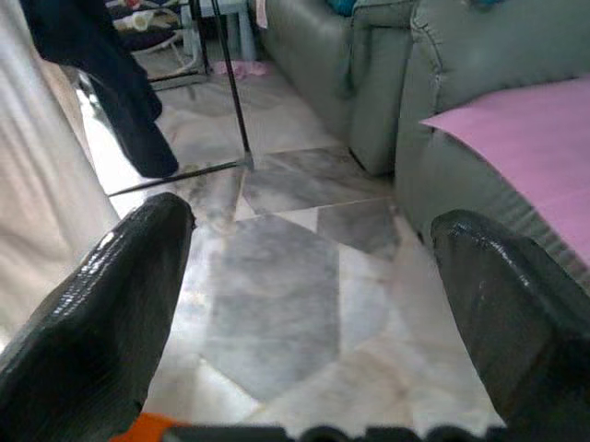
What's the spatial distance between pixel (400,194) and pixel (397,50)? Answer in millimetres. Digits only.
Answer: 377
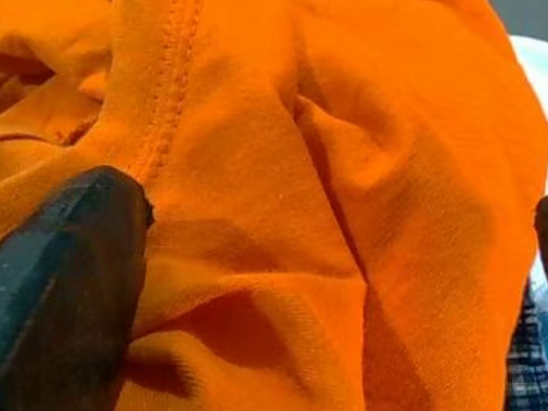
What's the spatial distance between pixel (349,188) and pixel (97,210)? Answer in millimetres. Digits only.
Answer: 42
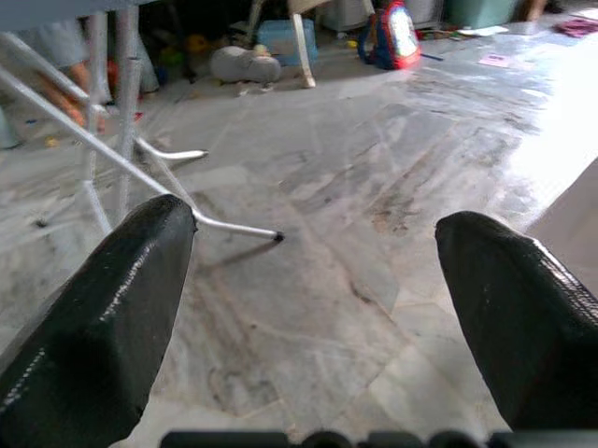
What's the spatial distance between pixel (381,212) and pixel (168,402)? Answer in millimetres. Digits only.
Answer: 788
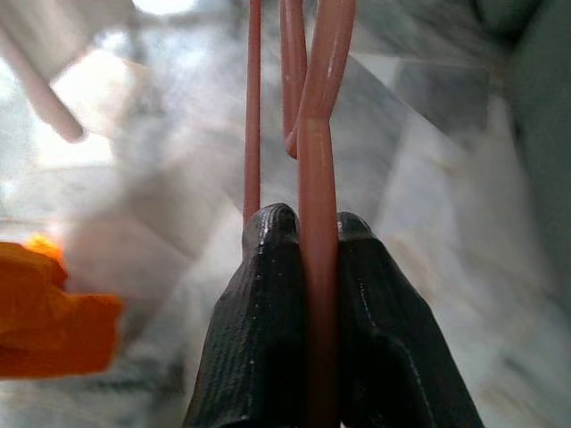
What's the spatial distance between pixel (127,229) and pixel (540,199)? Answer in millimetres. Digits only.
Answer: 860
